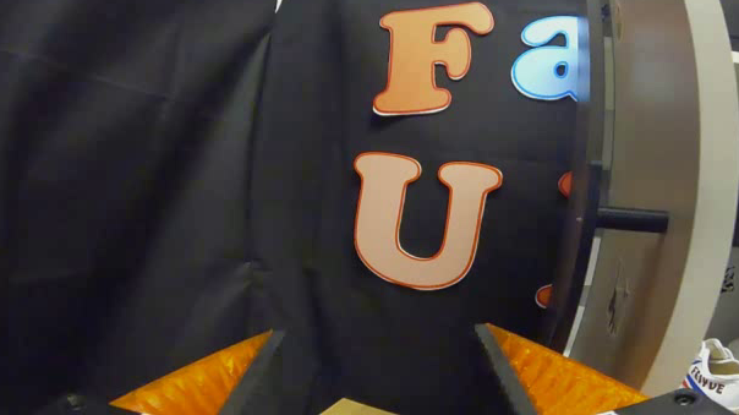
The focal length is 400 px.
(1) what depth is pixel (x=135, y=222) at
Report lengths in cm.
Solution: 58.4 cm
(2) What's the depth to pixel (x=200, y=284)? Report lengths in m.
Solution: 0.744 m
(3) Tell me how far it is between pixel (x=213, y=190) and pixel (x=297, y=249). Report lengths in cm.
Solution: 25.8 cm
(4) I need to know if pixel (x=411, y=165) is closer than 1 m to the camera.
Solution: yep
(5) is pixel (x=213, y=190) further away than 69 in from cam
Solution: nope
